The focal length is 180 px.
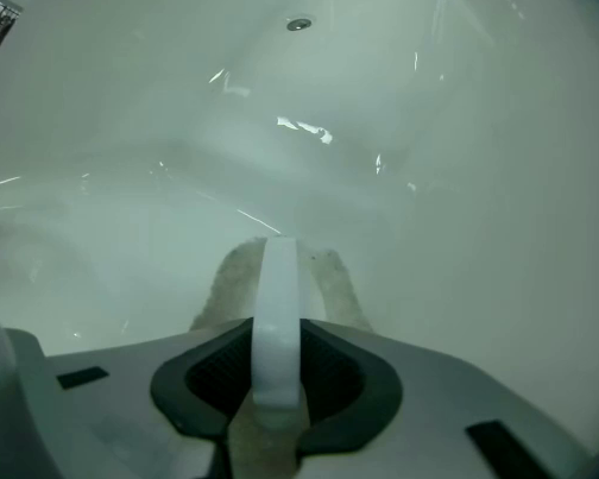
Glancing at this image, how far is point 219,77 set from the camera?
319 mm

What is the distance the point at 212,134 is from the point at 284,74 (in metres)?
0.21

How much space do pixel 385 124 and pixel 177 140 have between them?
0.41 m

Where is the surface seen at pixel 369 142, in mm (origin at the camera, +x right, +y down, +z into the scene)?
(116, -158, 266)

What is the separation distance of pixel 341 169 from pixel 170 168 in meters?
0.34

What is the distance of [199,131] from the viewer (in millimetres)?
314

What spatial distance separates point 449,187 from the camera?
0.24 m

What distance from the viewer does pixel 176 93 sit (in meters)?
0.29

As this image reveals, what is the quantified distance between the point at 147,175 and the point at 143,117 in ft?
0.47

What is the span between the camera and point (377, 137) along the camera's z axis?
0.862ft

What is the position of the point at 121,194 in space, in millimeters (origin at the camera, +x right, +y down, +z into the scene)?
(-388, -97, 283)

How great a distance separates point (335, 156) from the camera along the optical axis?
0.902ft

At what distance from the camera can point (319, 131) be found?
28.3 centimetres

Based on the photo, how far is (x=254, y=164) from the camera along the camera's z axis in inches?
11.59
